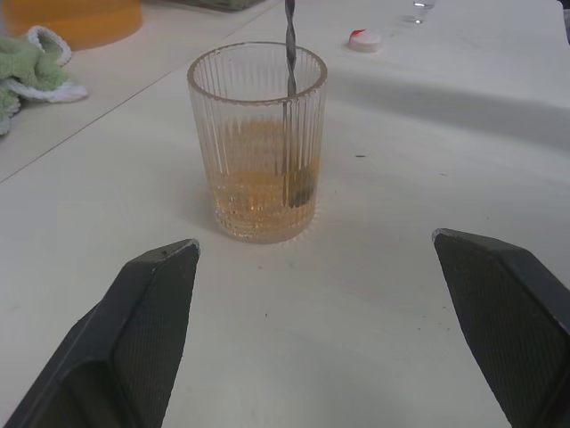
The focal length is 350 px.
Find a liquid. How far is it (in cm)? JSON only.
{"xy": [264, 195], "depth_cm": 19.4}
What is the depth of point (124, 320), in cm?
6.1
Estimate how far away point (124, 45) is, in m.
0.426
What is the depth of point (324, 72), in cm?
16.8
